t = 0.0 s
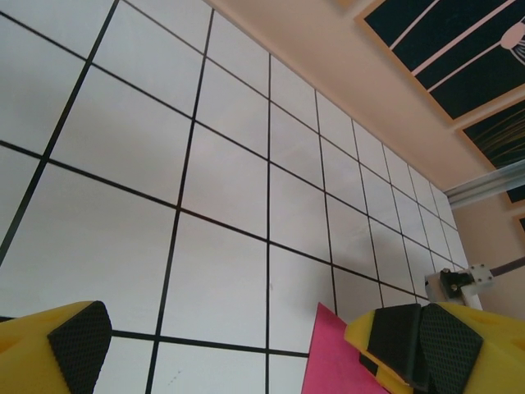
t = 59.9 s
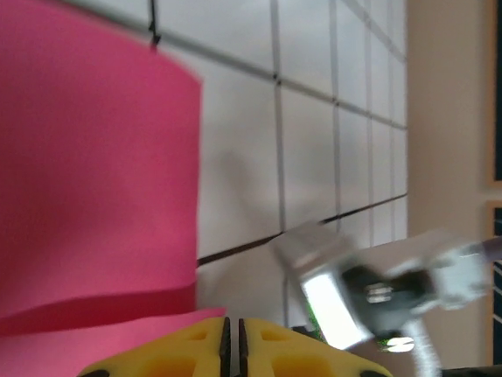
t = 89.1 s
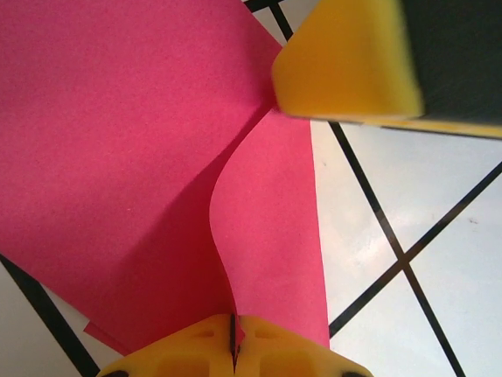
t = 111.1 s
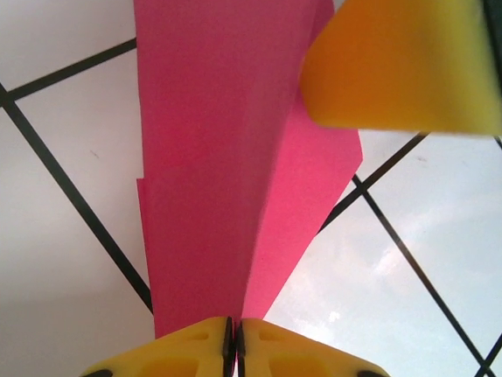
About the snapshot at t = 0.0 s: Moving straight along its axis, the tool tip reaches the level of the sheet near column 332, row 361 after 14.6 cm.
